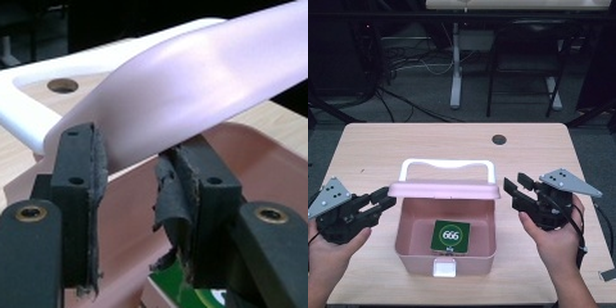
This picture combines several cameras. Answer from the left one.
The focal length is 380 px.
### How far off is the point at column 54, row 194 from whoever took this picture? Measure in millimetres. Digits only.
76

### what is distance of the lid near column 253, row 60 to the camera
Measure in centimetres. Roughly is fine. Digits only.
11

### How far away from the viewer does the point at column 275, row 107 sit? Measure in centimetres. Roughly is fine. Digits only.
62

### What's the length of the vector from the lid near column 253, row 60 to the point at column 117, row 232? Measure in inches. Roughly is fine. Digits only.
9

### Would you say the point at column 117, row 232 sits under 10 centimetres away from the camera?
no

